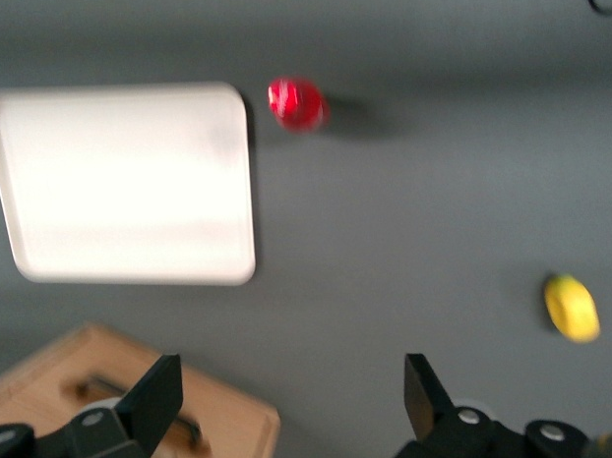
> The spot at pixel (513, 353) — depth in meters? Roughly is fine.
about 0.53 m
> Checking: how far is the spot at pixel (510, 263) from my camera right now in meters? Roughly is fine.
about 0.50 m
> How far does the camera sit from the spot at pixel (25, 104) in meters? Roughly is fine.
about 0.52 m
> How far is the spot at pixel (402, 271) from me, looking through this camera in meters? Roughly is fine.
about 0.52 m
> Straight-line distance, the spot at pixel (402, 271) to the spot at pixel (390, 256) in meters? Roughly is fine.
about 0.03 m
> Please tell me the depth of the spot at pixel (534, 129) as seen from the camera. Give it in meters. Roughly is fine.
about 0.46 m
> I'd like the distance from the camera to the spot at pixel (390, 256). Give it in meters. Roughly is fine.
about 0.52 m
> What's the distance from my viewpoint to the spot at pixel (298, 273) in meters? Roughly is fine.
about 0.54 m
